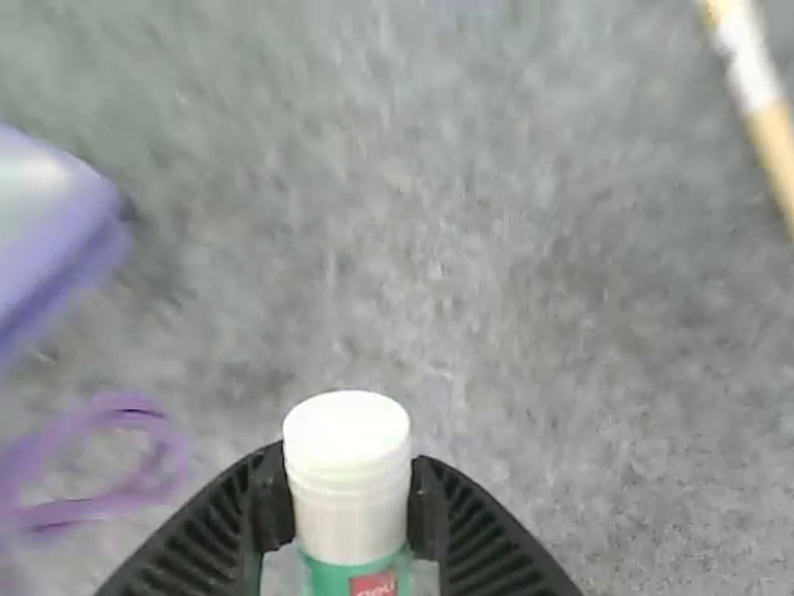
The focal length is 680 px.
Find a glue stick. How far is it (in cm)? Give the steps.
Pixel: (345, 437)
Opposite edges: (303, 556), (409, 556)
Apparent size = 409 - 303 = 106 px
Real size ≈ 2.0 cm
Distance from the camera = focal length × real size / apparent size = 680 × 2.0 / 106 = 12.8 cm
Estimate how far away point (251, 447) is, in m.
0.262
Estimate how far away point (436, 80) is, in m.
0.254
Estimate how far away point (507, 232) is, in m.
0.263
